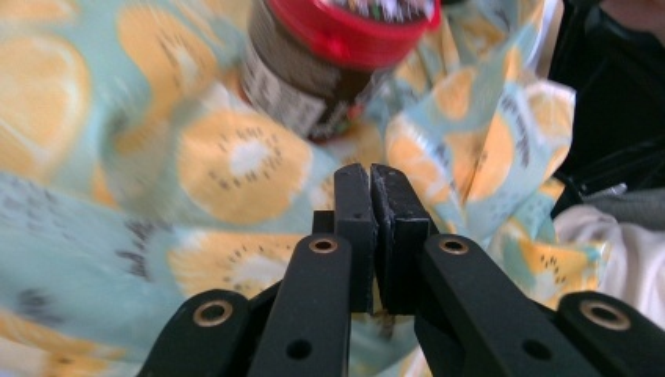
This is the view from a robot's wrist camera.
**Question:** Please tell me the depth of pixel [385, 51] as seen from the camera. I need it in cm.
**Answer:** 11.5

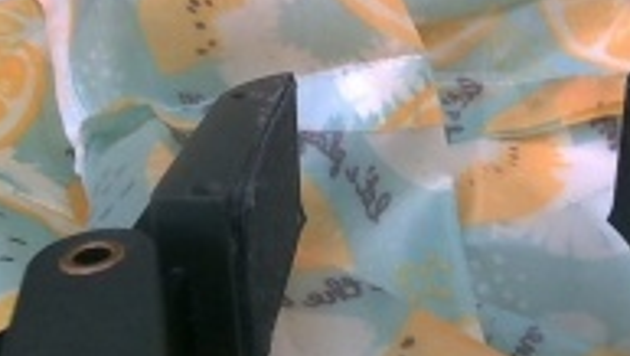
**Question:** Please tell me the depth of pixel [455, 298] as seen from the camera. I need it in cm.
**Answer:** 12.9

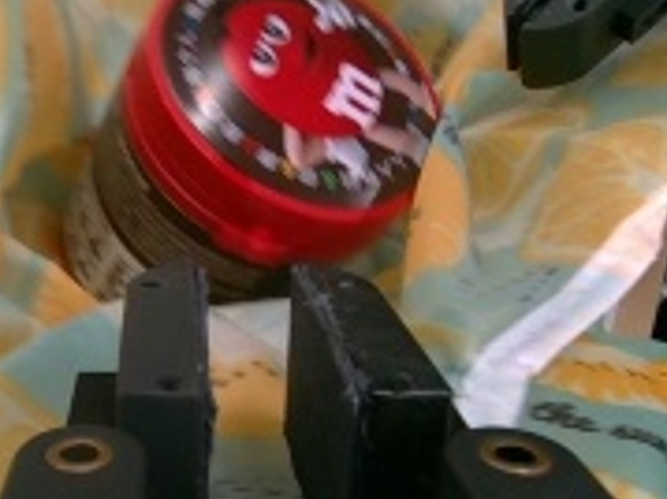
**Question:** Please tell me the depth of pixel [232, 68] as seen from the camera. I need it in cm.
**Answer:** 15.3

